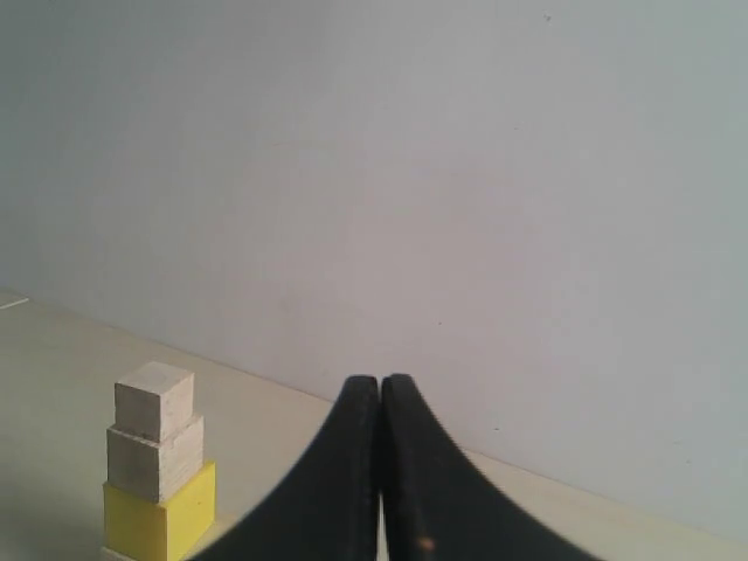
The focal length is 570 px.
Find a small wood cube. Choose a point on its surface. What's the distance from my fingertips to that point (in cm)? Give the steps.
Where the fingertips would meet: at (379, 420), depth ≈ 12.0 cm
Small wood cube: at (146, 468), depth ≈ 42.6 cm
Ahead = object depth - fingertip depth = 42.6 - 12.0 = 30.6 cm
Right of the fingertips ≈ -16.7 cm
Down from the fingertips ≈ 12.0 cm
Distance = √(ahead² + right² + down²) = √(30.6² + (-16.7)² + 12.0²) = 36.9 cm
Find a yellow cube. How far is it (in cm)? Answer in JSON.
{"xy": [144, 531], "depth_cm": 44.1}
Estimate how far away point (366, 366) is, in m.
0.80
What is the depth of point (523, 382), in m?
0.71
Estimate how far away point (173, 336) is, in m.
0.95
